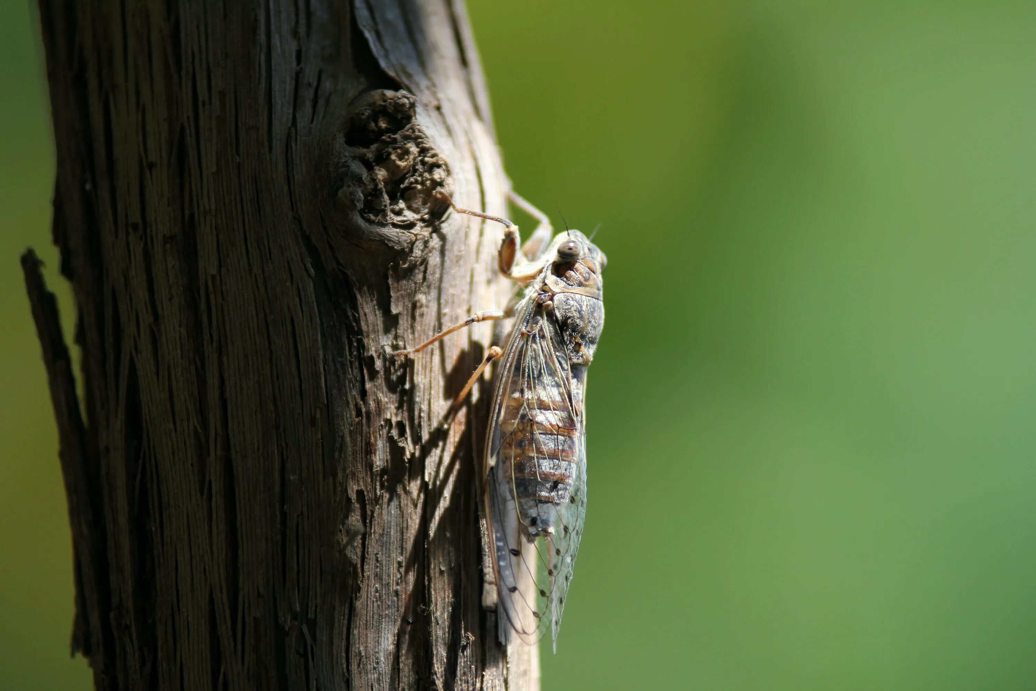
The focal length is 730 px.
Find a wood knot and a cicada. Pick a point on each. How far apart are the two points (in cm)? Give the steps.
Wood knot: at (390, 163), depth ≈ 5.5 cm
Cicada: at (539, 420), depth ≈ 7.1 cm
Difference across the image ≈ 2.4 cm
Depth difference = 7.1 - 5.5 = 1.6 cm
Distance = √(difference across the image² + depth difference²) = √(2.4² + 1.6²) = 2.9 cm
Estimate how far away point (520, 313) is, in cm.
7.2
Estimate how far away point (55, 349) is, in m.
0.059
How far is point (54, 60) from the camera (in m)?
0.057
